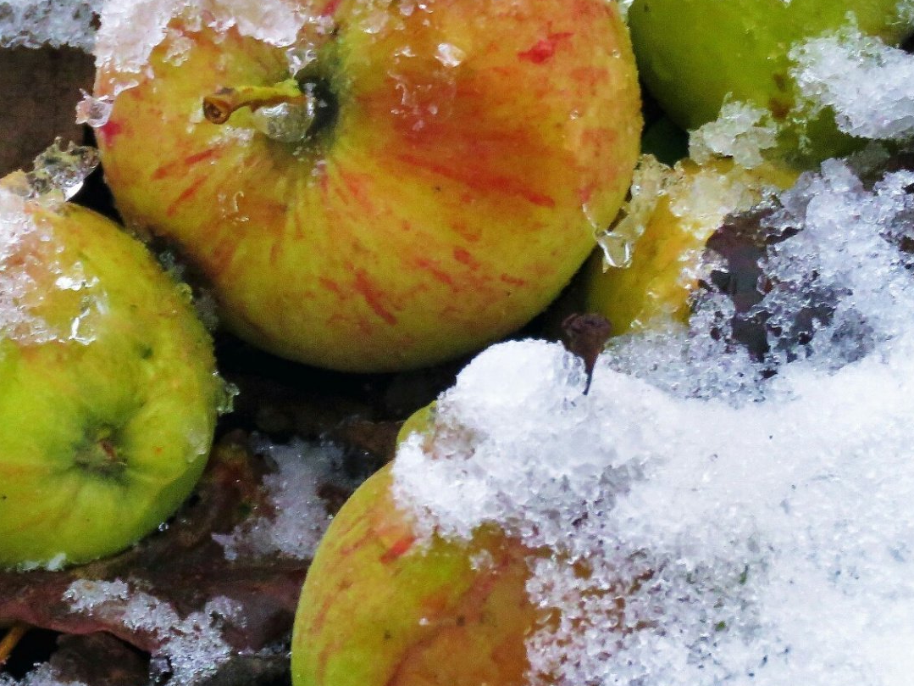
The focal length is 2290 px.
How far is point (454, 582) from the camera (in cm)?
26.6
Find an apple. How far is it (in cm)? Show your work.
Position in the image: (383, 151)
Opposite edges: (123, 214), (638, 94)
Size in pixels = sqrt((638 - 123)^2 + (214 - 94)^2) = 529 px
True size ≈ 6.7 cm
Distance from the camera = focal length * true size / size in pixels = 2290 * 6.7 / 529 = 29.0 cm
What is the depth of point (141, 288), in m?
0.30
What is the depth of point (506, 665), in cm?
26.3
